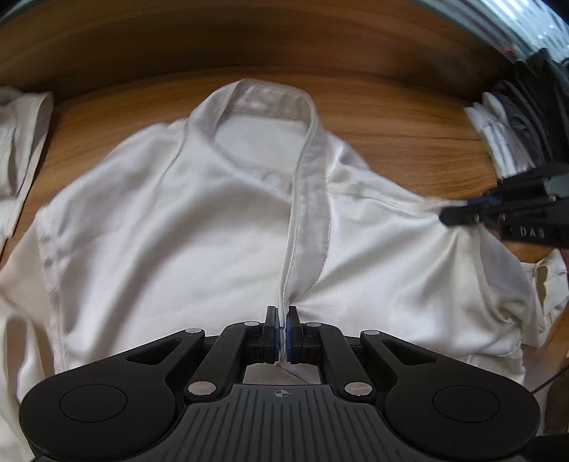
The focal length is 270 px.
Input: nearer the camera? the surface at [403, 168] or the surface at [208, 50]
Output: surface at [208, 50]
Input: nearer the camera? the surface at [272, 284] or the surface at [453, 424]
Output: surface at [453, 424]
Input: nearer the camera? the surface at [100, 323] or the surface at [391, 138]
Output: surface at [100, 323]
